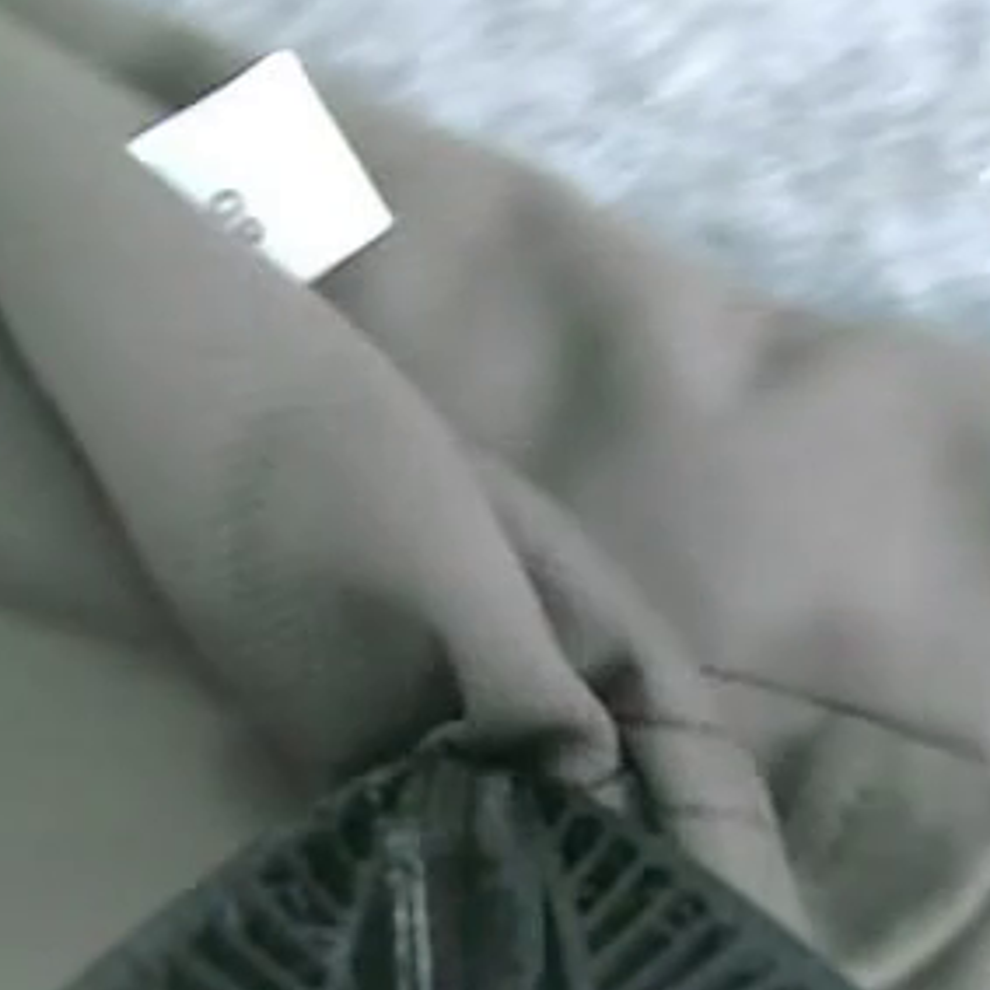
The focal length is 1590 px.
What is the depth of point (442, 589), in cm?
13.5
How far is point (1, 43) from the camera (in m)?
0.136
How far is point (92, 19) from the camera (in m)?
0.141
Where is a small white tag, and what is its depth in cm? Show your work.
Pixel: (260, 155)
Edges: (209, 96), (317, 276)
Size in pixels = √((317 - 209)² + (276 - 96)²) = 210 px
True size ≈ 1.8 cm
Depth = focal length · true size / size in pixels = 1590 · 1.8 / 210 = 13.6 cm
